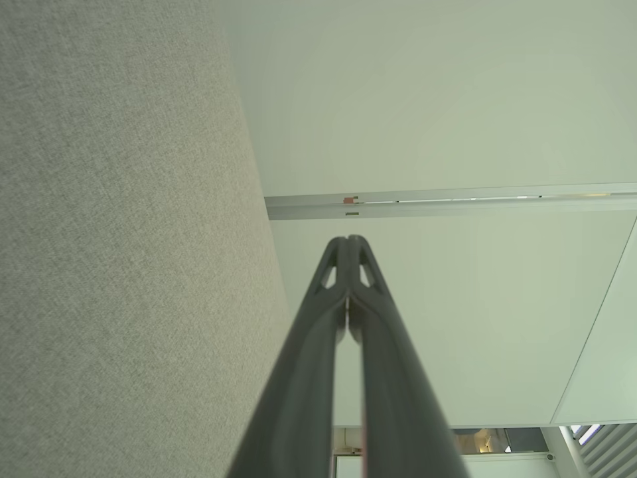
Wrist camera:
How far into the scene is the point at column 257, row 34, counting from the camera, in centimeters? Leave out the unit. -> 63.3
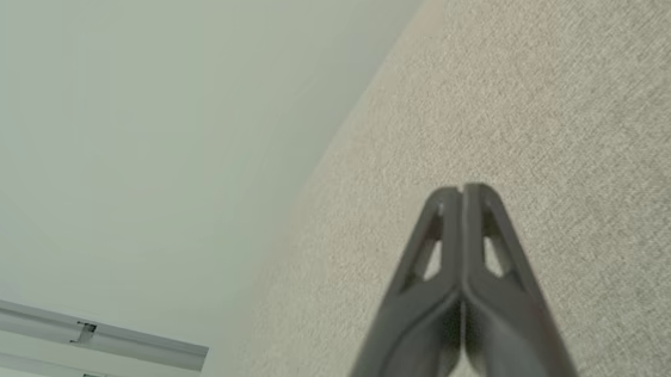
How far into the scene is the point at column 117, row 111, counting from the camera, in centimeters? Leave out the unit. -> 93.2
